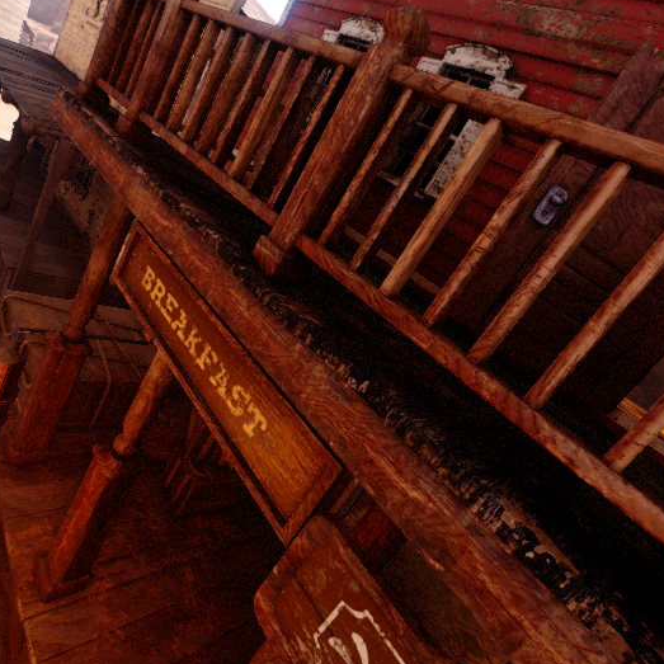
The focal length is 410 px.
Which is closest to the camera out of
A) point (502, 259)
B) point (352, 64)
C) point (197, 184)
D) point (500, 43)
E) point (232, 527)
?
point (352, 64)

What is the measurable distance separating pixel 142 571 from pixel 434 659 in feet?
14.2

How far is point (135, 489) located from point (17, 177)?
861 centimetres

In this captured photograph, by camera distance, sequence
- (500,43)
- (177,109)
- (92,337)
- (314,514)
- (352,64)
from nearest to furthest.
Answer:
(314,514), (352,64), (177,109), (500,43), (92,337)

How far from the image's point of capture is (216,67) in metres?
2.33

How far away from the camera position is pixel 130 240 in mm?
2412

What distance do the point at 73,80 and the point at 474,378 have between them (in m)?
14.6

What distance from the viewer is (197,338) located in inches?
75.8

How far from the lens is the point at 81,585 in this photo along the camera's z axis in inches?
149

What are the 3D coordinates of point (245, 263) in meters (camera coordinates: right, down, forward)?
(-0.36, -0.29, 1.72)

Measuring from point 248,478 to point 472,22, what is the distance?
5660 millimetres

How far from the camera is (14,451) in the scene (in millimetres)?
4480

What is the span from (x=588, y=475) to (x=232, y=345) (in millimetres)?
1322

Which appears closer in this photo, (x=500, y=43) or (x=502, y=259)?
(x=502, y=259)

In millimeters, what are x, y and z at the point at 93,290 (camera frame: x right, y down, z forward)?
(-2354, -406, 4023)

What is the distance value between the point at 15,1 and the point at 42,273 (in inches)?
1164

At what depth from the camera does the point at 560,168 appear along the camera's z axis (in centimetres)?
300

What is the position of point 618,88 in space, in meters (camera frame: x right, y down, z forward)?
(1.97, -1.67, 2.84)

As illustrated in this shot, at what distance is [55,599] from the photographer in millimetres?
3639

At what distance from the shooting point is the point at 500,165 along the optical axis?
14.5 ft

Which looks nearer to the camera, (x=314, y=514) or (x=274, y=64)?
(x=314, y=514)

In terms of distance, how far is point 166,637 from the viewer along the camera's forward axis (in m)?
3.85

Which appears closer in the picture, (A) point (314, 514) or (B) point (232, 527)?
(A) point (314, 514)
